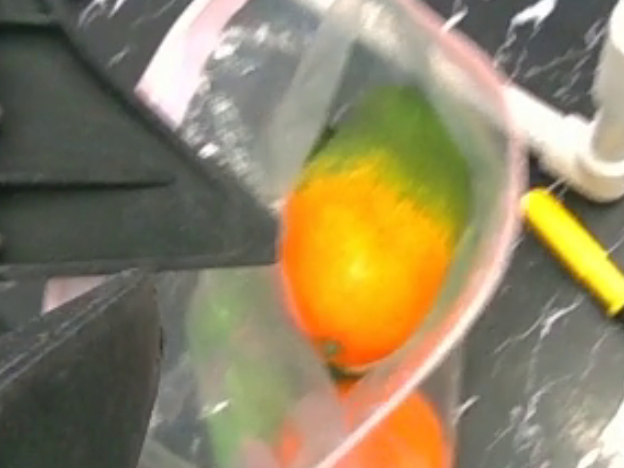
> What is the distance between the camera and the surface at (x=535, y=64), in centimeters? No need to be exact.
Roughly 55 cm
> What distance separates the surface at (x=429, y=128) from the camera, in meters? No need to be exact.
Roughly 0.29 m
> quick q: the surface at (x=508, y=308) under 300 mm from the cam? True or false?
False
